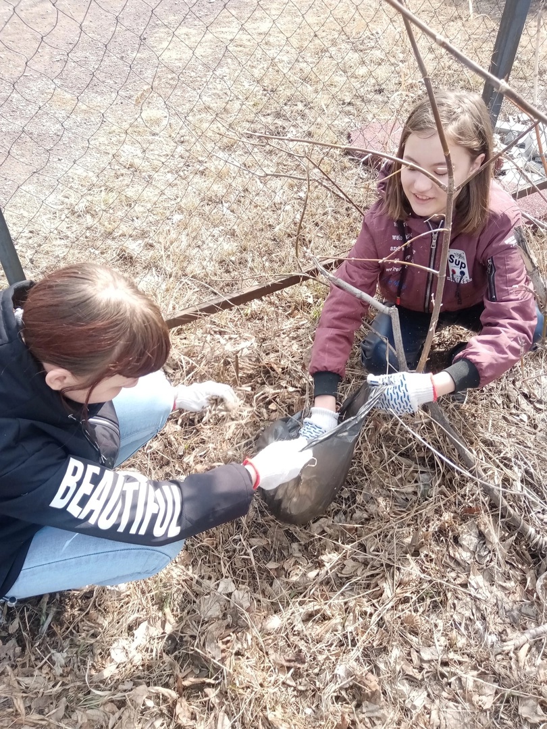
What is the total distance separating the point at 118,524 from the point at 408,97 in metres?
3.19

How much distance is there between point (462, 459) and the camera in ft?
6.24

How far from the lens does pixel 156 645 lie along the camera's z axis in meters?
1.64

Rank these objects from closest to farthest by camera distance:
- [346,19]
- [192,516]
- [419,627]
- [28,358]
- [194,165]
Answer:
[28,358] → [192,516] → [419,627] → [194,165] → [346,19]

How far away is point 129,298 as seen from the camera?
1.19 m

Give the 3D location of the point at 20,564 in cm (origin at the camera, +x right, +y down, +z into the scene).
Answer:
(-68, 54, 144)

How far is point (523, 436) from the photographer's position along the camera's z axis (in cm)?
196

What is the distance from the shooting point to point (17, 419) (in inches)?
46.5

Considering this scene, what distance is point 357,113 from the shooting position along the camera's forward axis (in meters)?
3.79

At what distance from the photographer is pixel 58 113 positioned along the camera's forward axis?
3715mm

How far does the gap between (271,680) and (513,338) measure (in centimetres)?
126

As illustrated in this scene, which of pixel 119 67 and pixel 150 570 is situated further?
pixel 119 67

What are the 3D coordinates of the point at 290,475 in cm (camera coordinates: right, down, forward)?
(5, 32, 155)

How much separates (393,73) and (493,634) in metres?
4.04

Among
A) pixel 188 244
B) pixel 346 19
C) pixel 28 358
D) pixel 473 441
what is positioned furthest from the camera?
pixel 346 19

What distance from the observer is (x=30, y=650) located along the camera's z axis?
1649 mm

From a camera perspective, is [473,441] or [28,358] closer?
[28,358]

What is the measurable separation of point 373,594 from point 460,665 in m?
0.30

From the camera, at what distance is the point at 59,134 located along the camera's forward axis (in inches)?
140

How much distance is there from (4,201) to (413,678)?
3095 mm

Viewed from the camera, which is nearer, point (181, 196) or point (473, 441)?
point (473, 441)

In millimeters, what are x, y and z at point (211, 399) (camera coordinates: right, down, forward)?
(-252, 143, 2141)

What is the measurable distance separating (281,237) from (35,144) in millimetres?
1898
